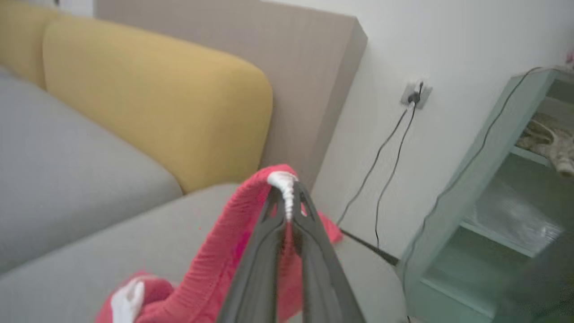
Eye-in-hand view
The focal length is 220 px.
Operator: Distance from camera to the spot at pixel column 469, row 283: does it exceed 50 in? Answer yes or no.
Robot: No.
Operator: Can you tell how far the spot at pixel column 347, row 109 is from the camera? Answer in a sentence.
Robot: That's 36.5 in.
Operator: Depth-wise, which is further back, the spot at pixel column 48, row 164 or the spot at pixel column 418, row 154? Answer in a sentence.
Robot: I'd go with the spot at pixel column 418, row 154.
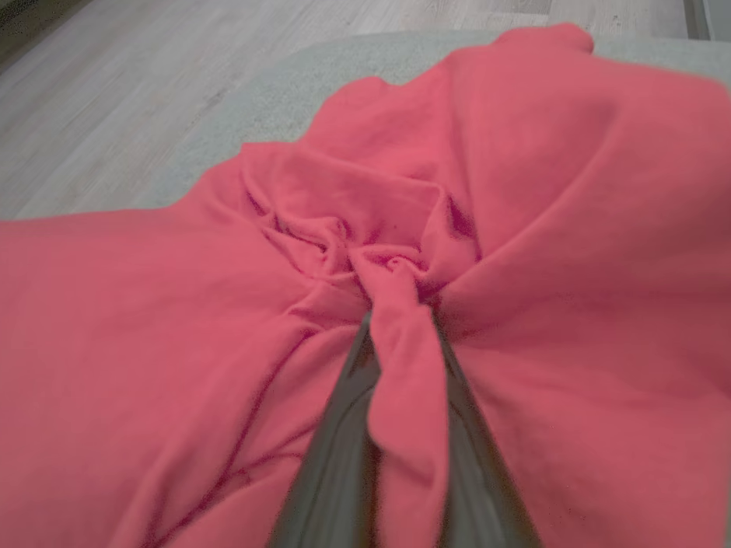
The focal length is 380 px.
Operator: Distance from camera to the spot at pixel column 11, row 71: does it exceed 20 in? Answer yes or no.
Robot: Yes.
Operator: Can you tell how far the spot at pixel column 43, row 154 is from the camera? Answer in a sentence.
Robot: That's 36.4 in.
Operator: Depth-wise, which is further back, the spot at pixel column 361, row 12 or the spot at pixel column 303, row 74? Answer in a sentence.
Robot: I'd go with the spot at pixel column 361, row 12.
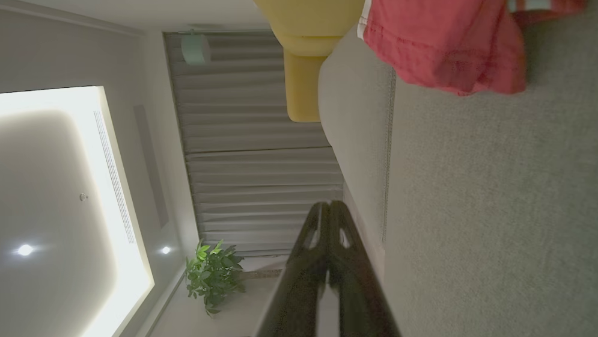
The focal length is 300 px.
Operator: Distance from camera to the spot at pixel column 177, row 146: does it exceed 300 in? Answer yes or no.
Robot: No.
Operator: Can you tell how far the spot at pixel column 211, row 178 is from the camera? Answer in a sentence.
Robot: That's 158.9 in.
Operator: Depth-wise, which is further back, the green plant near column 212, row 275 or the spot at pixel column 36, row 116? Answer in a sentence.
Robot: I'd go with the green plant near column 212, row 275.
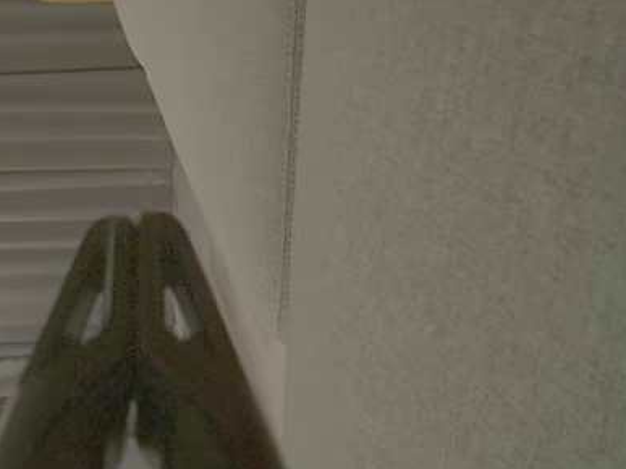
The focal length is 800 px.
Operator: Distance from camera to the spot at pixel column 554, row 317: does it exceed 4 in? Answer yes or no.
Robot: Yes.
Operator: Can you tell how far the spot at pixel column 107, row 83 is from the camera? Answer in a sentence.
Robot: That's 147.0 in.
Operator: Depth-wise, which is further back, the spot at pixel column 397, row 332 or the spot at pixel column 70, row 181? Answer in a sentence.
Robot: I'd go with the spot at pixel column 70, row 181.
